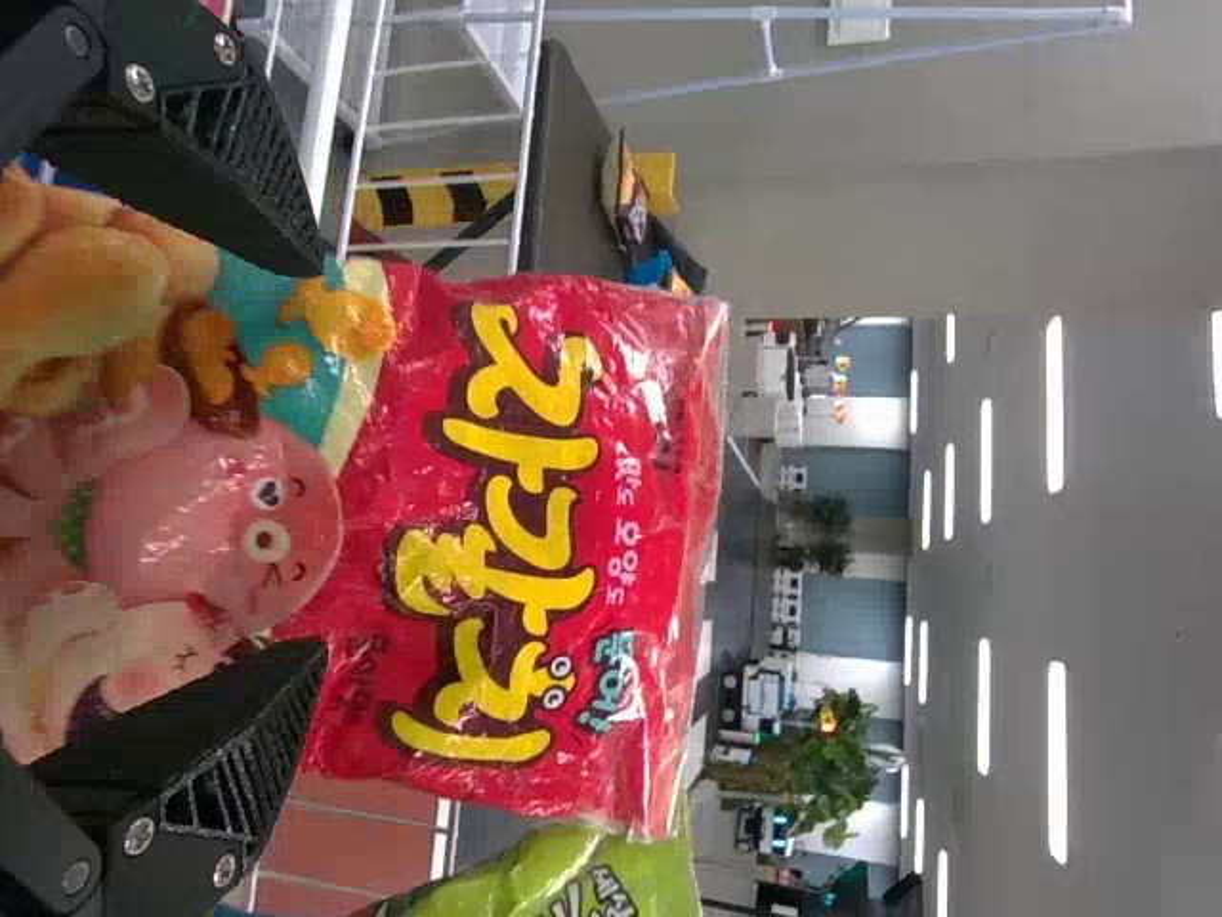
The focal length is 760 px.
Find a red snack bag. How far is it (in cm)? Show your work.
Location: (531, 472)
Endpoints: (462, 796), (553, 277)
Span in pixels = √((553 - 462)² + (796 - 277)²) = 527 px
Real span ≈ 14.5 cm
Distance = focal length · real span / span in pixels = 760 · 14.5 / 527 = 20.9 cm
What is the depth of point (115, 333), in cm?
17.0
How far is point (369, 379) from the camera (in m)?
0.186
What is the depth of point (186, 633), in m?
0.174
